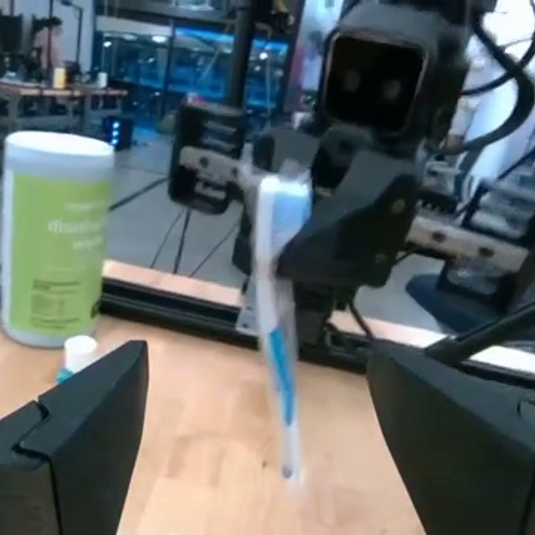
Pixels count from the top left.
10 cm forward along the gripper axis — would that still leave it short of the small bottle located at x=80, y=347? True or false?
True.

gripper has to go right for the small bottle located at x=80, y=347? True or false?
False.

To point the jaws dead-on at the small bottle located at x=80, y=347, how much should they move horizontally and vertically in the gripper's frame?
Left: 11.0 cm; down: 12.2 cm.

